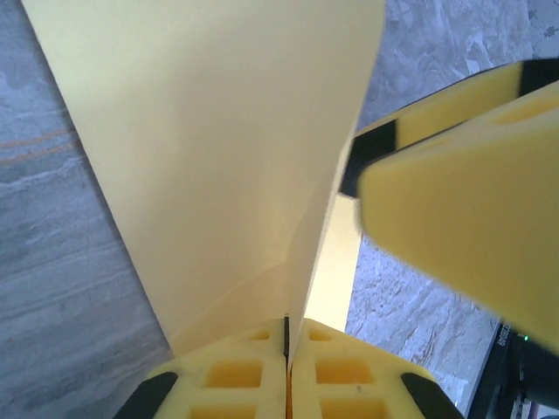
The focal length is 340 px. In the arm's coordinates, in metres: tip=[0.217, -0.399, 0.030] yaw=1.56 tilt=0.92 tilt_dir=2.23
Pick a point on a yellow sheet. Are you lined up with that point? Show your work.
Yellow sheet: pixel (214, 109)
Where the gripper would land if lowered straight down: (254, 328)
Error right in the image ≈ -0.018 m
Error up in the image ≈ 0.063 m
Image right, in the arm's axes = (cos(yaw), sin(yaw)) = (cos(1.56), sin(1.56)) = (0.011, 1.000)
Image up, in the arm's axes = (-sin(yaw), cos(yaw)) = (-1.000, 0.011)
Move = error right * image right + error up * image up = -0.018 * (0.011, 1.000) + 0.063 * (-1.000, 0.011) = (-0.063, -0.017) m
Goal = tip + move = (0.217, -0.399) + (-0.063, -0.017) = (0.154, -0.416) m
Distance to move = sqrt((-0.063)^2 + (-0.017)^2) = 0.065 m
Lined up (within 0.02 m)? 0.065 >= 0.02, so no
